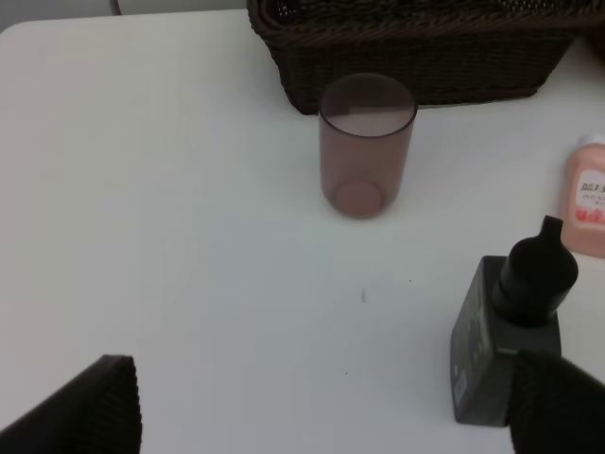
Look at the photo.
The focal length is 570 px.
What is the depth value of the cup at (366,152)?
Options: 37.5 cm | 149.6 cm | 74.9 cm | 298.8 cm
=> 37.5 cm
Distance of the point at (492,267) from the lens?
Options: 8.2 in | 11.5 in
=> 11.5 in
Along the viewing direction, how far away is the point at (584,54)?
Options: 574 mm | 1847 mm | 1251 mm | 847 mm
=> 574 mm
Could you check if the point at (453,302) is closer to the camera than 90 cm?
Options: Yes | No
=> Yes
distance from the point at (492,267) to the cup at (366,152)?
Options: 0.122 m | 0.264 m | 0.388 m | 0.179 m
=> 0.122 m
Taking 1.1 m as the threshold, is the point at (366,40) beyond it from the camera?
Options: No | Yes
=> No
